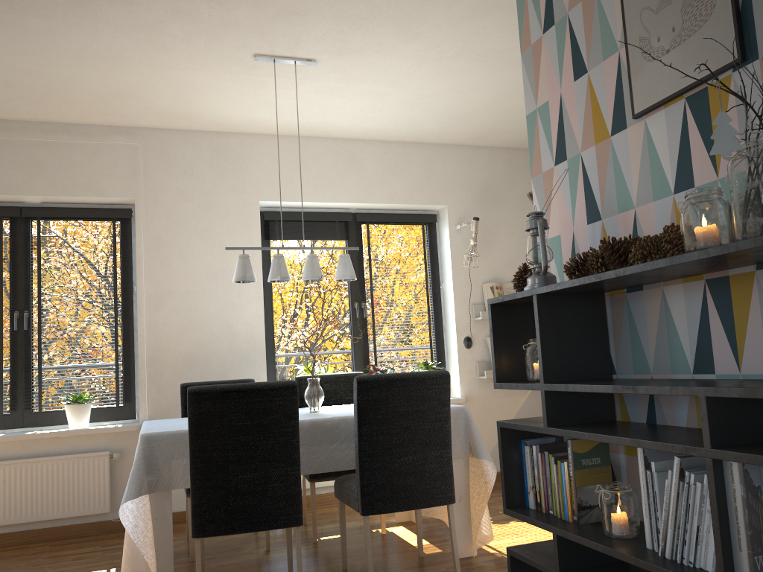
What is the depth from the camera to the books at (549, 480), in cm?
209.8
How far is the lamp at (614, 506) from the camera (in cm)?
174.4
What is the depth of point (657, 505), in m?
1.627
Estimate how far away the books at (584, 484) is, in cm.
190.9
